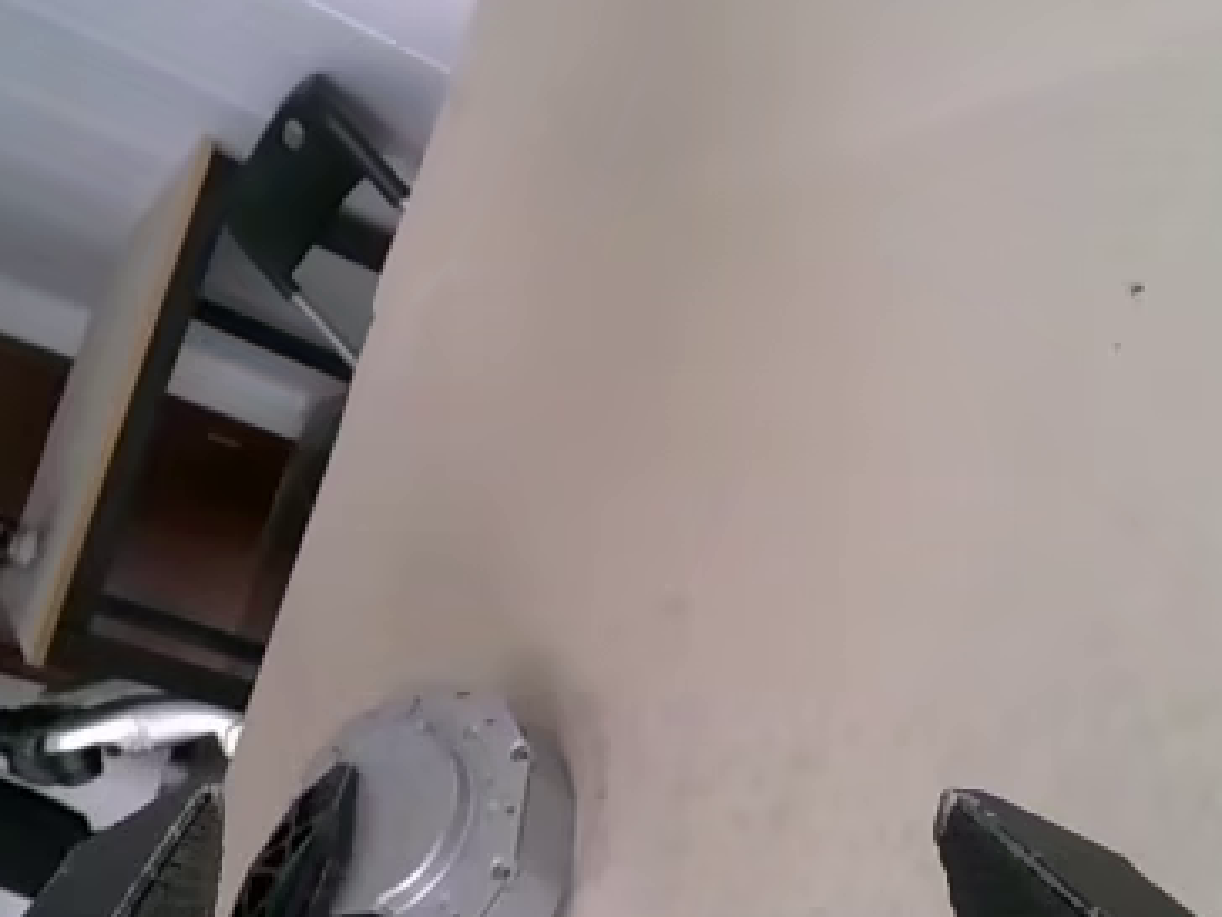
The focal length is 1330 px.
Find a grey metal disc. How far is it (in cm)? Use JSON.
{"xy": [454, 891], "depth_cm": 34.9}
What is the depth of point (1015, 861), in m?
0.091
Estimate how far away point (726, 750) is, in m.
0.310
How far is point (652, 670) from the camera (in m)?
0.348
